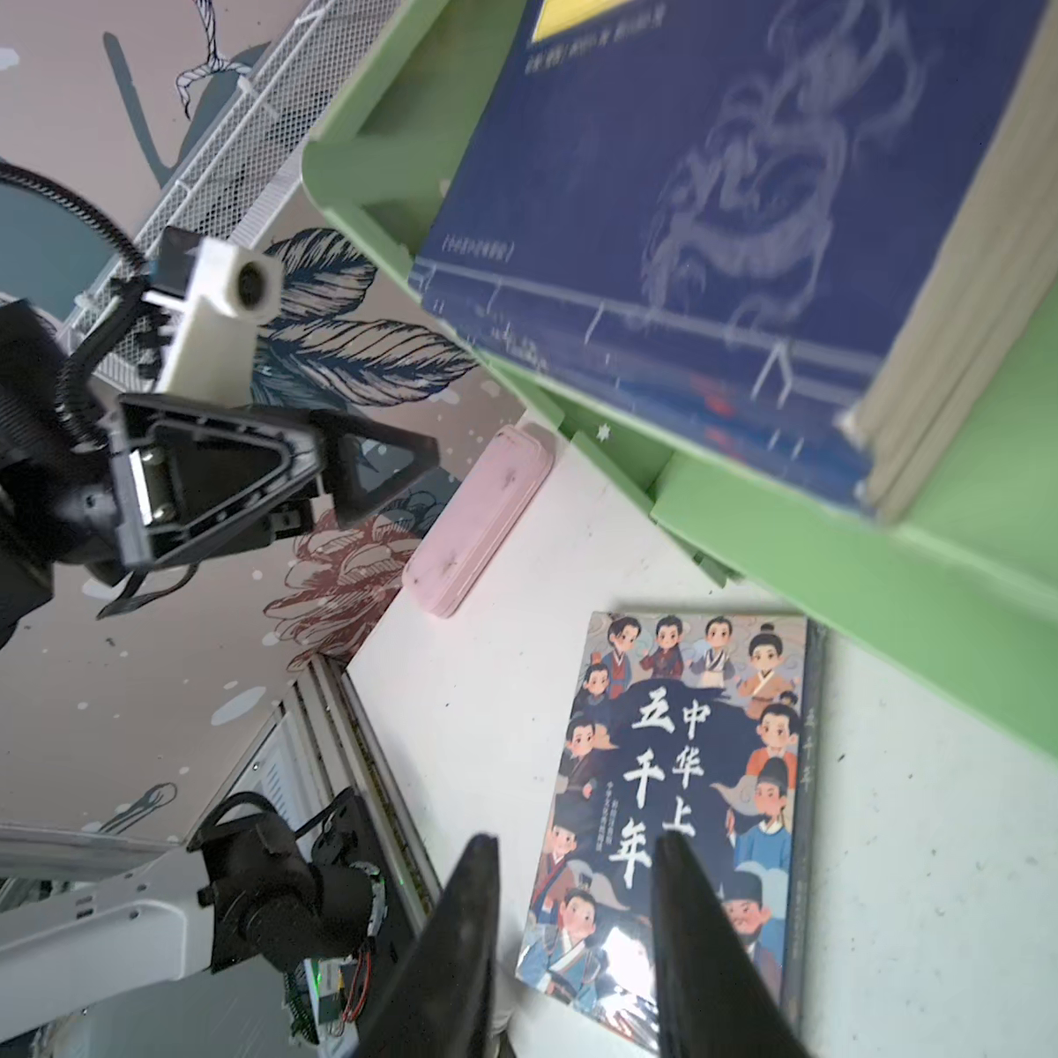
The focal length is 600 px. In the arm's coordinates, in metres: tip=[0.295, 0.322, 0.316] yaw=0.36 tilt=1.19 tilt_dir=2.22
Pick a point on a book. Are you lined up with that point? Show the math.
Book: at (692, 721)
Where the gripper would land if it went straight down: (927, 940)
Offset right in the picture: about -0.099 m
Offset up in the picture: about 0.115 m
Picture right, in the arm's axes = (cos(yaw), sin(yaw)) = (cos(0.36), sin(0.36)) = (0.936, 0.352)
Picture up, in the arm's axes = (-sin(yaw), cos(yaw)) = (-0.352, 0.936)
Move = offset right * picture right + offset up * picture up = -0.099 * (0.936, 0.352) + 0.115 * (-0.352, 0.936) = (-0.133, 0.073) m
Target = tip + move = (0.295, 0.322) + (-0.133, 0.073) = (0.162, 0.395) m
Length of the move = sqrt((-0.133)^2 + 0.073^2) = 0.152 m
Lined up (within 0.02 m)? 0.152 >= 0.02, so no
